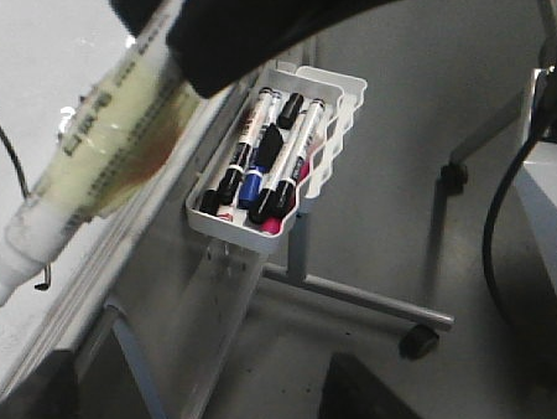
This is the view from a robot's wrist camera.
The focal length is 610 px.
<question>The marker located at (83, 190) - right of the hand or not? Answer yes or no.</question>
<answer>No</answer>
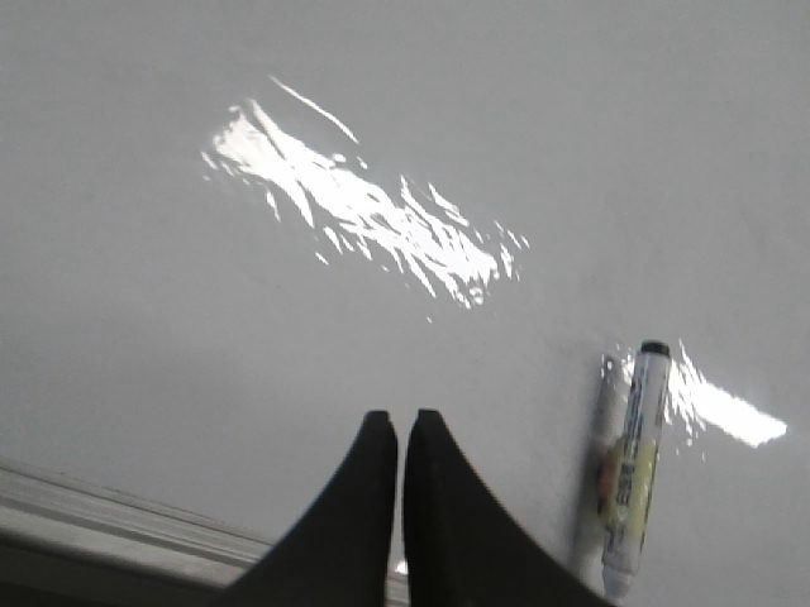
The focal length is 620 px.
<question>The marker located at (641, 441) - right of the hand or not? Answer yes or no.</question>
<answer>Yes</answer>
